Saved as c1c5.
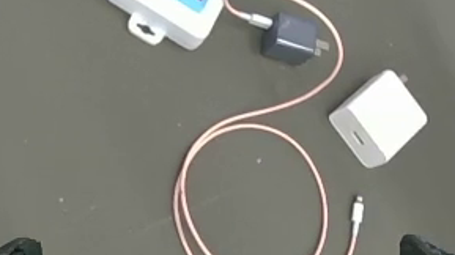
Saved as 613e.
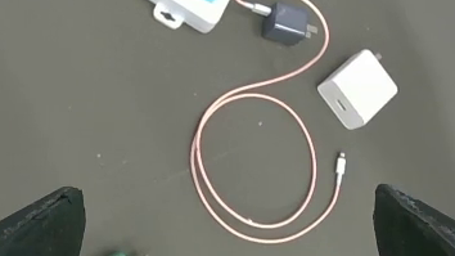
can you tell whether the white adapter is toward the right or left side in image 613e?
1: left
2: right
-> 2
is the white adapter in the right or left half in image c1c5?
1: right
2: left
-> 1
